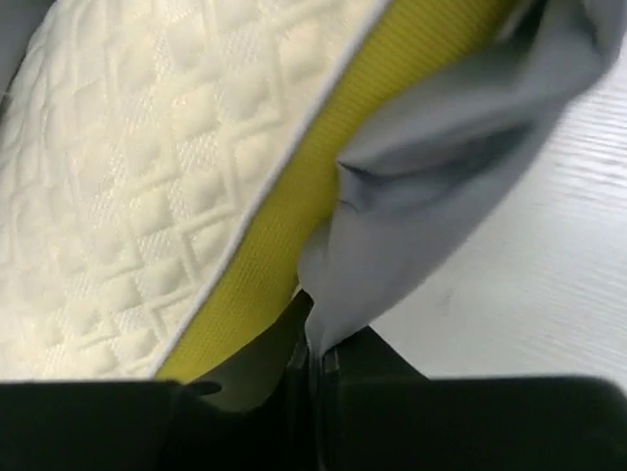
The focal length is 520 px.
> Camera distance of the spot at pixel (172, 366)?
About 13.2cm.
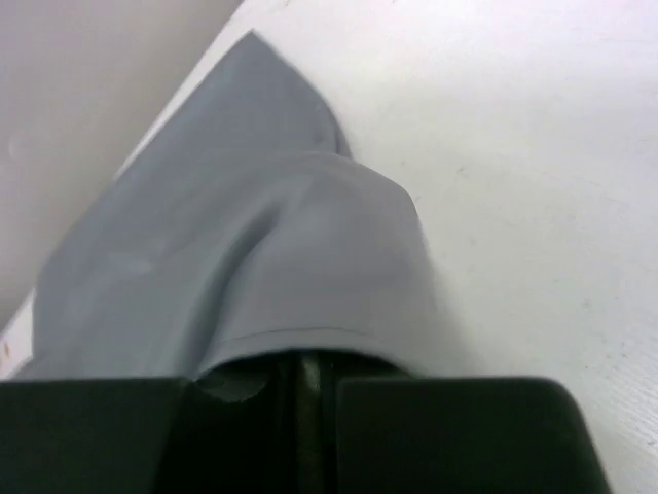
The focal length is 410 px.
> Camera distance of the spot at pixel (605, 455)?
About 16.6cm.
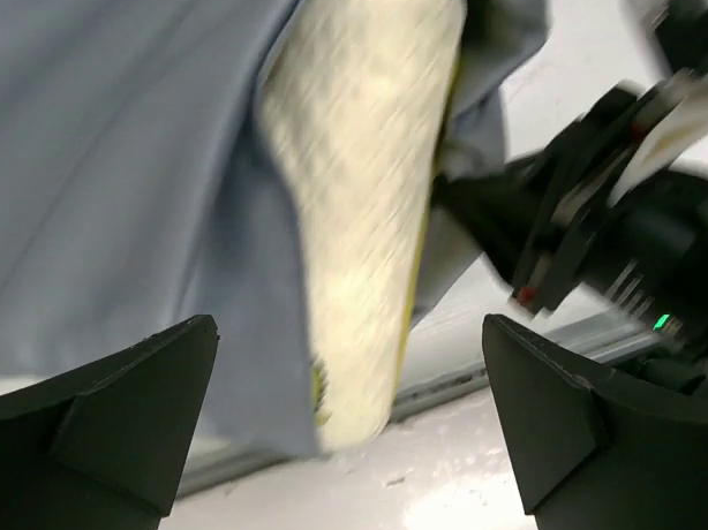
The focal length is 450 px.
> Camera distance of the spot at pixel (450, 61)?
About 23.2cm.
